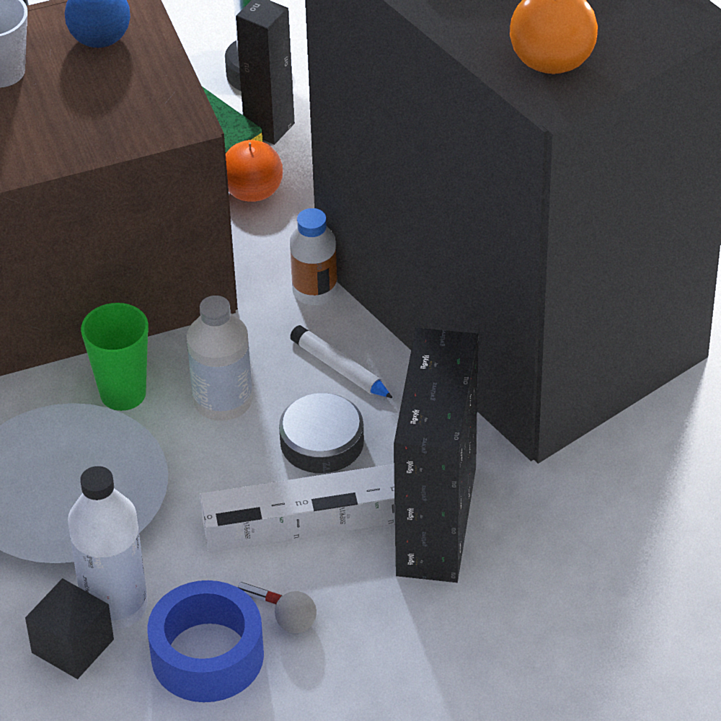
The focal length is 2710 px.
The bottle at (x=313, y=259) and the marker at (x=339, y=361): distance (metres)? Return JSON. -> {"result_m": 0.11}
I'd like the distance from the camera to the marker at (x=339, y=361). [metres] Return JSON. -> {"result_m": 2.80}
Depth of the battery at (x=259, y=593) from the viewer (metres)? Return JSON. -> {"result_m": 2.61}
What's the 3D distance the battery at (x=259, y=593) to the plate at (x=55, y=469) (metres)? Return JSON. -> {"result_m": 0.27}
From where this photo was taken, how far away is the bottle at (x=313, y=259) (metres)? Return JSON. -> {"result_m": 2.83}
